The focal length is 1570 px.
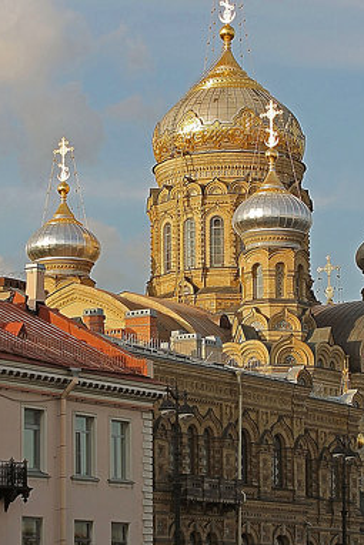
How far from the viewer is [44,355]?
4797 centimetres

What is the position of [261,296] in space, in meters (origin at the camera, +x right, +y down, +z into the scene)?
(3.95, 1.17, 77.69)

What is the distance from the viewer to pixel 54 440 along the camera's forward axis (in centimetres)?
4766

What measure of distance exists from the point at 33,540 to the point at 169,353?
1787cm

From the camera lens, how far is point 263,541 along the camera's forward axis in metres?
64.7

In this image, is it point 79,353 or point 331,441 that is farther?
point 331,441

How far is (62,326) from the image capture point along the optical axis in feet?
183

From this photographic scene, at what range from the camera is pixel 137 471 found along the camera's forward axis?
5130 centimetres

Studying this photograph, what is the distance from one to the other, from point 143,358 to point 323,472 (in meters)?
18.5

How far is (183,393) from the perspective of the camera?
195ft

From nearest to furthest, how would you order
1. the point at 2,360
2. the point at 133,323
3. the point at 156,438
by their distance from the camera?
the point at 2,360
the point at 156,438
the point at 133,323

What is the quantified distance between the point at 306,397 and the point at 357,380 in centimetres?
1165

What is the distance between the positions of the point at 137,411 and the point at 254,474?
542 inches

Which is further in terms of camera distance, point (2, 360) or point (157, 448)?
point (157, 448)

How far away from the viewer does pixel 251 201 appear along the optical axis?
79.2 metres

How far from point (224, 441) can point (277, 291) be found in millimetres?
16595

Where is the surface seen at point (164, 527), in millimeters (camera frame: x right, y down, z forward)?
(-646, 9581, 58725)

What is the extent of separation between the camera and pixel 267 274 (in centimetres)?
7773

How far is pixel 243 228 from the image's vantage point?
7922 centimetres

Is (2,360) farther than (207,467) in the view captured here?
No

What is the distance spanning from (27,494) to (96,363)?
22.0ft

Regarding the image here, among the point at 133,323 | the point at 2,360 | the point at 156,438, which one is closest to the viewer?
the point at 2,360

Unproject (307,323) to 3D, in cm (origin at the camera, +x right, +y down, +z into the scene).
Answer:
(619, 250, 7736)
